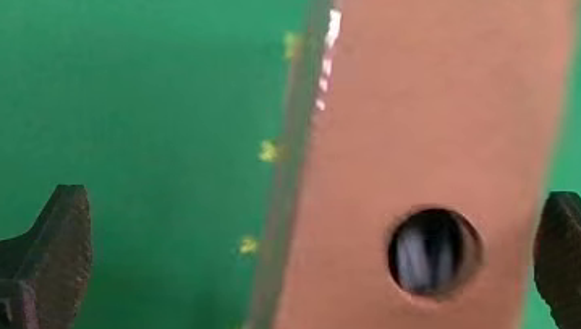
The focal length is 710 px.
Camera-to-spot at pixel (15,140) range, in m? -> 0.388
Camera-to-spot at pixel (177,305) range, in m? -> 0.382
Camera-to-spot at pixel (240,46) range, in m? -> 0.383
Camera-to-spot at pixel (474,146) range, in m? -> 0.162
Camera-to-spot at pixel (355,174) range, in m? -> 0.162
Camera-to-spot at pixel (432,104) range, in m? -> 0.163
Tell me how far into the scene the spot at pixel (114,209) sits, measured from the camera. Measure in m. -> 0.385
